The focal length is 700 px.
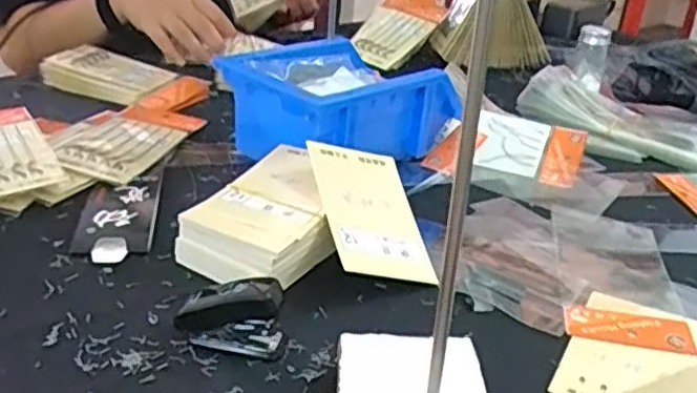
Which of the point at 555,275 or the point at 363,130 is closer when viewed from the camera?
the point at 555,275

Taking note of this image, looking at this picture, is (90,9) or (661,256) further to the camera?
(90,9)

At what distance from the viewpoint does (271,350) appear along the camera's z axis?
14.44 inches

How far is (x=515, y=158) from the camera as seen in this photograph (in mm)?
606

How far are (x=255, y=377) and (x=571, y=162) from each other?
1.195 ft

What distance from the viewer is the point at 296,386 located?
0.347 metres

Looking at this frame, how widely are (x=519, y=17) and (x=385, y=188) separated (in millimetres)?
446

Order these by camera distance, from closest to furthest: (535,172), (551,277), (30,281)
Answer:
(30,281) < (551,277) < (535,172)

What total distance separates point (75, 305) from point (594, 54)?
0.594 metres

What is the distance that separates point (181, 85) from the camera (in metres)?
0.696

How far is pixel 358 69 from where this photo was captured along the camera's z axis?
0.624 m

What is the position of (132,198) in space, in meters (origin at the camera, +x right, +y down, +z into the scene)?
(-0.152, 0.001, 0.493)

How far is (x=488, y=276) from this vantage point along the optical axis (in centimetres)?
43.5

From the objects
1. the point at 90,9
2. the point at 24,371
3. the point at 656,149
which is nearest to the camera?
the point at 24,371

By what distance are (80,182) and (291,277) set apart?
18.7cm

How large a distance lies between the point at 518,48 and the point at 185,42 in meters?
0.398

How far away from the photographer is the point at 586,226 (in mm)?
515

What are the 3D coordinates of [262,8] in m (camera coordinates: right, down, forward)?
(-0.115, -0.251, 0.937)

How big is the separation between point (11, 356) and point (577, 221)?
1.264ft

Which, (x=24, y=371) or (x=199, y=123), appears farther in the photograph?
(x=199, y=123)

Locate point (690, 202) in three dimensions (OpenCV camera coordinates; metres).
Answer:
(0.278, 0.005, 0.569)

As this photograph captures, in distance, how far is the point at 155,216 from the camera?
47.4 centimetres

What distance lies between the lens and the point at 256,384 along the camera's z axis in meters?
0.346
